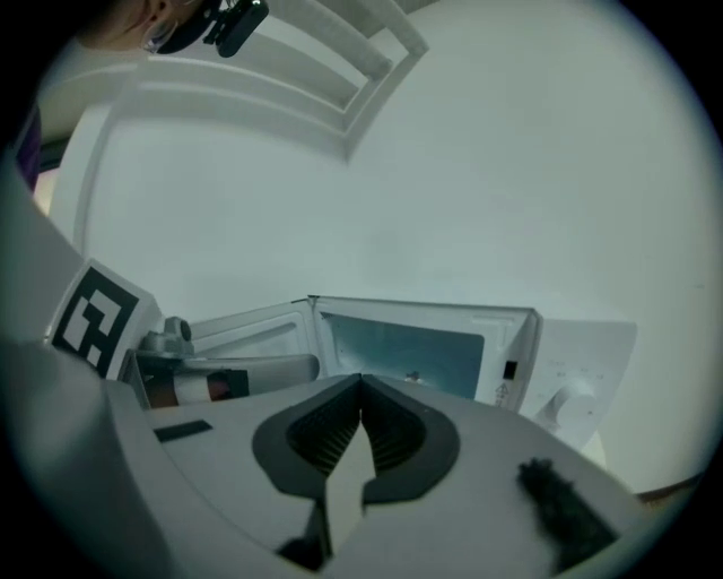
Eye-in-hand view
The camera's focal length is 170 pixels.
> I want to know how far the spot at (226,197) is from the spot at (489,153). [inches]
Estimated: 29.6 inches.
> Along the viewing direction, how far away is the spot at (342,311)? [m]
About 0.280 meters from the camera.
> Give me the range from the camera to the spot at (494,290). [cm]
Depth: 39.5 centimeters.
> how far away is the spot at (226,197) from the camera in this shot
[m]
Approximately 0.375 meters.
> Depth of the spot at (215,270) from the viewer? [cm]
The depth is 37.6 centimeters.
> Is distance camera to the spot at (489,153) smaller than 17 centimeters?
No.
